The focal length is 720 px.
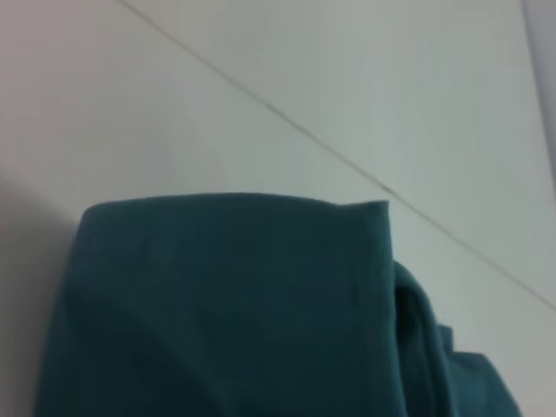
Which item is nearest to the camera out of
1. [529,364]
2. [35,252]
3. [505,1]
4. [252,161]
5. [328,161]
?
[35,252]

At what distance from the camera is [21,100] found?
12.05 inches

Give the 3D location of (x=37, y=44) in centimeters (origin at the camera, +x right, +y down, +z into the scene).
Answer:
(-10.5, -7.2, 32.2)

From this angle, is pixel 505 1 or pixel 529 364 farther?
pixel 505 1

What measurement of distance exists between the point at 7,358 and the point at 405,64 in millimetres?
492

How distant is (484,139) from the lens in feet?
2.585

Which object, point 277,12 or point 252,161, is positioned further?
point 277,12

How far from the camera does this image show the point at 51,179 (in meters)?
0.305

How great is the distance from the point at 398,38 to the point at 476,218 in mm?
188

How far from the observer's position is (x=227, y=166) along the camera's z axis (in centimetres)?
40.6

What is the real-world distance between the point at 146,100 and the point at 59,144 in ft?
0.216

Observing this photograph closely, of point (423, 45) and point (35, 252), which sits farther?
point (423, 45)

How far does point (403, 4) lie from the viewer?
0.707 meters

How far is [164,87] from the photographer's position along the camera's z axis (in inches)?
15.04

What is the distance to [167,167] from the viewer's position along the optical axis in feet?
1.199

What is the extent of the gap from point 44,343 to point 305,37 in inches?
12.73

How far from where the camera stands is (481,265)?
0.671m

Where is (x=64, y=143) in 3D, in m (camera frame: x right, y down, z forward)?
(-0.092, -0.028, 0.316)

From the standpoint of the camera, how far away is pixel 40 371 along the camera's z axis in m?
0.271

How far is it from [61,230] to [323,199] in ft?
0.705

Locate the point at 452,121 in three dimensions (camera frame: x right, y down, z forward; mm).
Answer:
(175, -87, 723)

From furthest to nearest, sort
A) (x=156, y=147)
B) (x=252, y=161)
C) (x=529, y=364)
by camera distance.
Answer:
(x=529, y=364)
(x=252, y=161)
(x=156, y=147)
